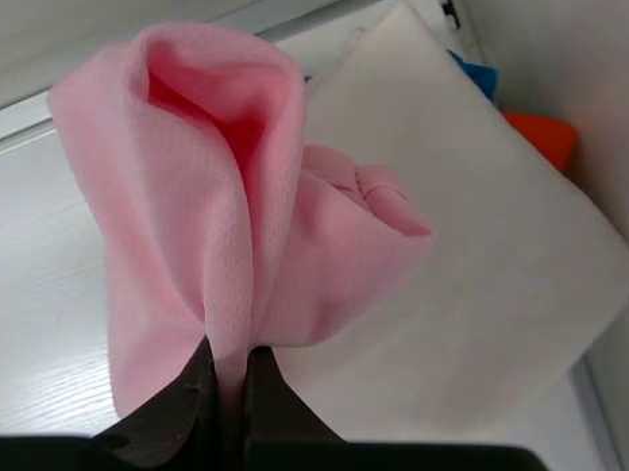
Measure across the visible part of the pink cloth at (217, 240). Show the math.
True size: about 8.9 cm
Endpoints: (88, 63), (293, 345)
Apparent size = sqrt((293 - 88)^2 + (345 - 63)^2) = 349 px
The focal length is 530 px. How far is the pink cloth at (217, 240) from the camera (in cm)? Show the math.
Depth = focal length * true size / apparent size = 530 * 8.9 / 349 = 13.5 cm
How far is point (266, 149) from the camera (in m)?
0.124
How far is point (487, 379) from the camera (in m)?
0.269
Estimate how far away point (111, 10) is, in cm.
32.3
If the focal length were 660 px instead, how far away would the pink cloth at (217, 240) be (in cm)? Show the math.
Depth = focal length * true size / apparent size = 660 * 8.9 / 349 = 16.8 cm
